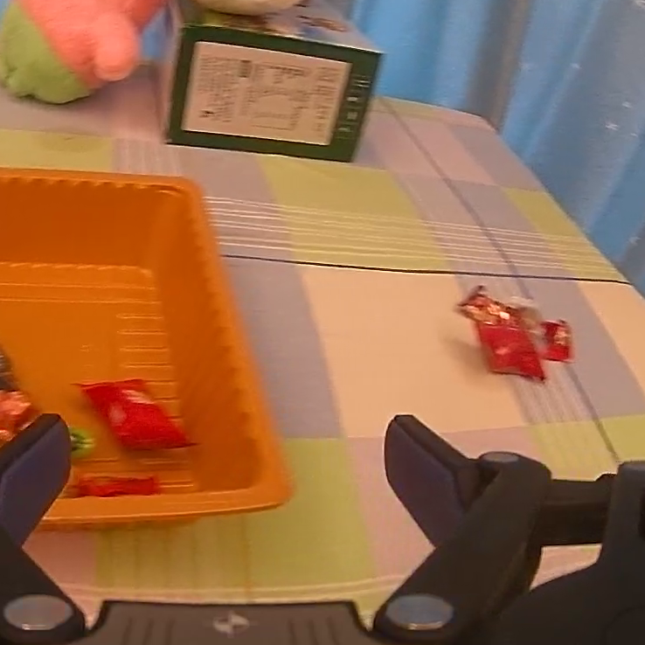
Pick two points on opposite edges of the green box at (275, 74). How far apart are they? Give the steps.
Real size: about 21.0 cm
Opposite edges: (165, 63), (374, 85)
Size in pixels = sqrt((374 - 165)^2 + (85 - 63)^2) = 210 px
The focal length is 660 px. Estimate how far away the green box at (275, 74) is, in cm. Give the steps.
Distance = focal length * real size / size in pixels = 660 * 21.0 / 210 = 66.0 cm
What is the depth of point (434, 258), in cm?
57.1
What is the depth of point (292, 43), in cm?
59.6
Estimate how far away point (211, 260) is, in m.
0.41
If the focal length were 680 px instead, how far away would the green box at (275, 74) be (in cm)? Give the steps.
Distance = focal length * real size / size in pixels = 680 * 21.0 / 210 = 68.0 cm
